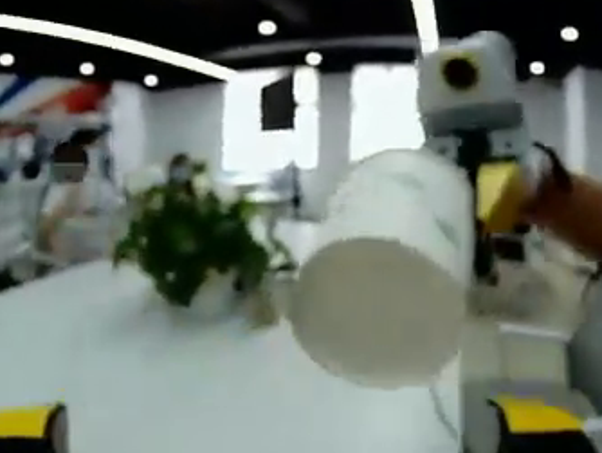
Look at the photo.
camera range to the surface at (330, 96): 559 cm
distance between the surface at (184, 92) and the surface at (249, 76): 132 cm
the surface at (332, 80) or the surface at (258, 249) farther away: The surface at (332, 80)
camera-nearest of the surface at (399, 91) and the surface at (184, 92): The surface at (399, 91)
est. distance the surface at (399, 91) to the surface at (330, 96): 104 cm
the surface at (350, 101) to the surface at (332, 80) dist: 44 cm
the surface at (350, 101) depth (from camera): 549 cm
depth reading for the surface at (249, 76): 599 cm
